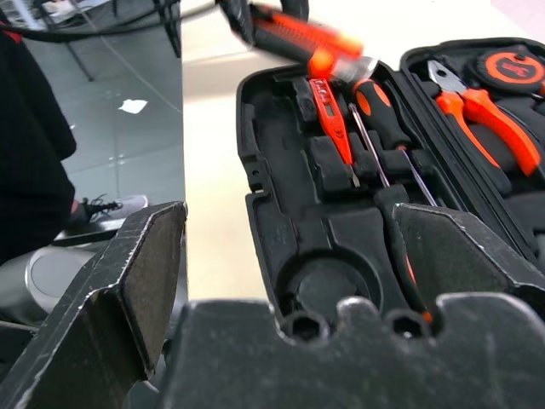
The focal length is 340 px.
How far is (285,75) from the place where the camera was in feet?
0.98

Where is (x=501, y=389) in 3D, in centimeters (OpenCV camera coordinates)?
(2.9, 2.3, 4.2)

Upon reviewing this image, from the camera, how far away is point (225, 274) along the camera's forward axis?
8.63 inches

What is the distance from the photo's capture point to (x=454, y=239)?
2.84 inches

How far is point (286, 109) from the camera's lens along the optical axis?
11.66 inches

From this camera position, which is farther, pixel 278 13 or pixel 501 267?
pixel 278 13

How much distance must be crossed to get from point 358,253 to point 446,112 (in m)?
0.14

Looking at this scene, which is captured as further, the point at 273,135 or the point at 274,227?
the point at 273,135

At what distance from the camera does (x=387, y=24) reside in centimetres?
39.7

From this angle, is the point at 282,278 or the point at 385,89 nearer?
the point at 282,278

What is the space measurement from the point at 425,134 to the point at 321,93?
0.292ft

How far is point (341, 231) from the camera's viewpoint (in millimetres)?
209

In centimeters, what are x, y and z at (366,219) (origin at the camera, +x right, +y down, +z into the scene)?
(6.1, 1.0, 21.2)

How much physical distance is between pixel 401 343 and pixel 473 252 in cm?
3.0

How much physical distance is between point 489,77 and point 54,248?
469 millimetres

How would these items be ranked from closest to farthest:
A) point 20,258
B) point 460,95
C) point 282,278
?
1. point 282,278
2. point 460,95
3. point 20,258

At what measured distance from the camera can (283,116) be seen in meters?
0.29

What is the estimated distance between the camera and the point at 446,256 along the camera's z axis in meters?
0.08

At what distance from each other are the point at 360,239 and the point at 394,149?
87 millimetres

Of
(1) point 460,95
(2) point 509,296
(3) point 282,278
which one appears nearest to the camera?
(2) point 509,296

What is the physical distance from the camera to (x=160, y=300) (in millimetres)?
74

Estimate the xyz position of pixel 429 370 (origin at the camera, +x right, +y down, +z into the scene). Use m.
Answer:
(0.021, 0.022, 0.044)

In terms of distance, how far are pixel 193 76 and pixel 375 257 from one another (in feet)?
0.88
